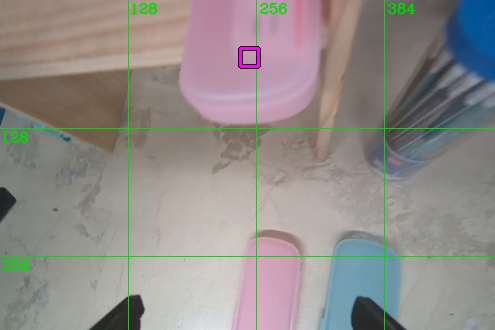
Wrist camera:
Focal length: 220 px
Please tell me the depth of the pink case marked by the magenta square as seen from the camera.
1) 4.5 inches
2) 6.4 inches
1) 4.5 inches
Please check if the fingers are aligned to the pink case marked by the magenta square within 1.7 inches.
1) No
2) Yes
1) No
